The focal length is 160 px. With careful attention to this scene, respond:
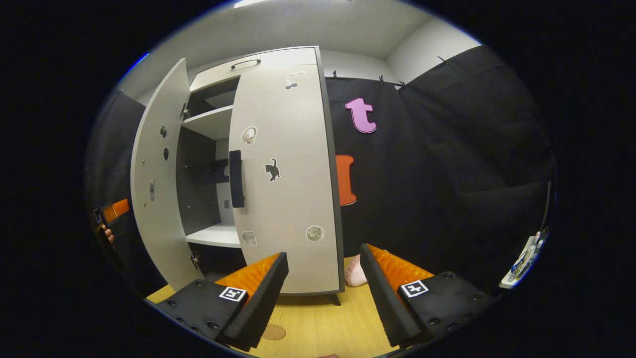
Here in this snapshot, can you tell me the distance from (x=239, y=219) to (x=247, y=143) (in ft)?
0.690

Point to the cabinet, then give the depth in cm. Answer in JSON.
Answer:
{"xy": [278, 164], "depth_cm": 35.5}

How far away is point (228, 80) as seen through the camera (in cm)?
38.8

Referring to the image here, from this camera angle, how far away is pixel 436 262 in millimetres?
674

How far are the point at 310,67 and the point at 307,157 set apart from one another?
0.348 m

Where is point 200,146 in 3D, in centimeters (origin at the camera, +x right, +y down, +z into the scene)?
(-50.4, -17.3, 52.4)

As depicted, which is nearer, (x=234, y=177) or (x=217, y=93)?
(x=234, y=177)

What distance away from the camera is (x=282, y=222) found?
1.151 feet

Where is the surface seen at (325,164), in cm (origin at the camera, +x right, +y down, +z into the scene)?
(1.5, -4.9, 36.6)

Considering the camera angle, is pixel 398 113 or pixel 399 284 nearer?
pixel 399 284

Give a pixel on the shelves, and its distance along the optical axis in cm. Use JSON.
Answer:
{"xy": [213, 122], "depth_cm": 44.2}

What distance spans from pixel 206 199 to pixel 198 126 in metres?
0.349

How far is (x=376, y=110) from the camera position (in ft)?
2.920

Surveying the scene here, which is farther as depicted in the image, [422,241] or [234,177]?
[422,241]

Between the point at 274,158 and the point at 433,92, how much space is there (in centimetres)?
106.9

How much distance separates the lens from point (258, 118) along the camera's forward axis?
0.356 meters

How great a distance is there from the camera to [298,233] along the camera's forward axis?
1.160ft

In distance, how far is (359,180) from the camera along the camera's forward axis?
2.839 ft

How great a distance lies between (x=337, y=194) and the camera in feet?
1.208

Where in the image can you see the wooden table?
[318,323]
